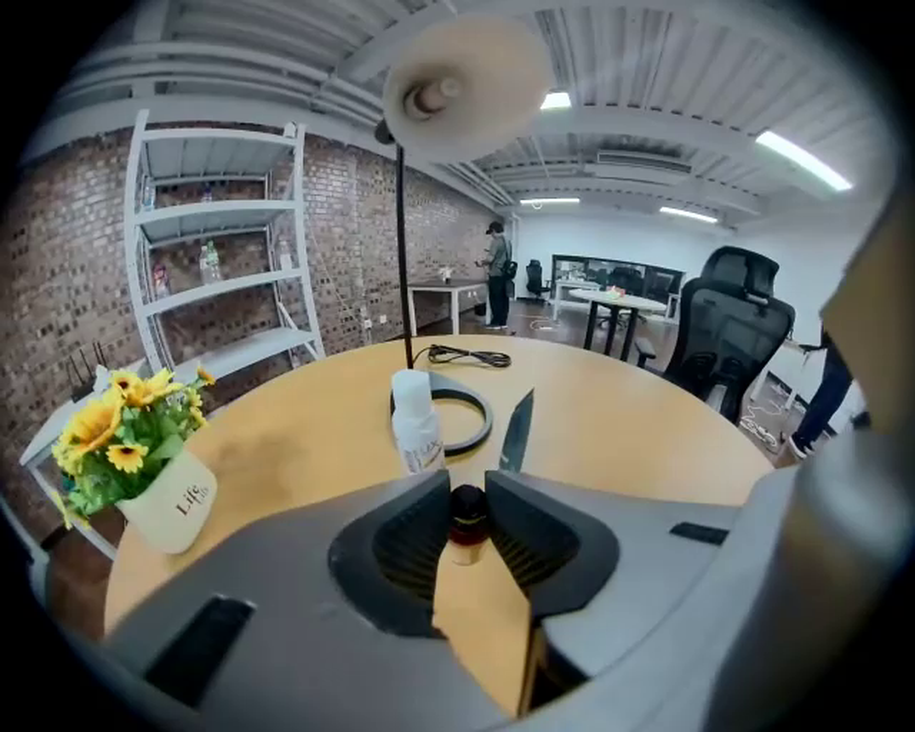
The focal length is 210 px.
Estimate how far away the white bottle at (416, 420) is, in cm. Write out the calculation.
Real size: about 3.5 cm
Edge pixels: (392, 425), (437, 416)
Apparent size = sqrt((437 - 392)^2 + (425 - 416)^2) = 46 px
Distance = focal length * real size / apparent size = 210 * 3.5 / 46 = 16.0 cm
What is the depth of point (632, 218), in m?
3.607
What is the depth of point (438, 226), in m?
3.114
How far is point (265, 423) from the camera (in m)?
0.281
